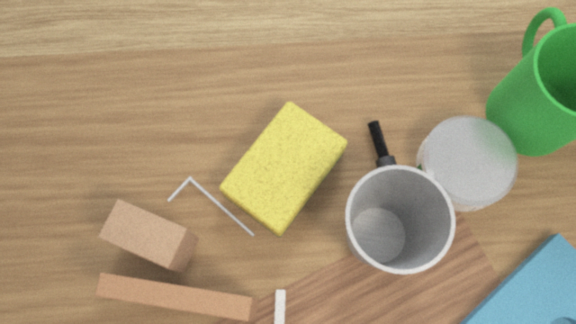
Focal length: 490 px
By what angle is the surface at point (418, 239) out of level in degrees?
83
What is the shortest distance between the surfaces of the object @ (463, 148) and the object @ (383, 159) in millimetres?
19
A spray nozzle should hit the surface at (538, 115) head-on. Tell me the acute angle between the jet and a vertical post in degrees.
90
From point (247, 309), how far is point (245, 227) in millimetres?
108
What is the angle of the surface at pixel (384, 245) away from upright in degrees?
90
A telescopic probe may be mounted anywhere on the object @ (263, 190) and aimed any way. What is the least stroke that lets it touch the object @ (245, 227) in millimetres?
7
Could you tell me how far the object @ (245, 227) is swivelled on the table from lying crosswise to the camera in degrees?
41
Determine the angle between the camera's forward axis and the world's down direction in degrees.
16
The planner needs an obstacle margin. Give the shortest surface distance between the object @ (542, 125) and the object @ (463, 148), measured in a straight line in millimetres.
7
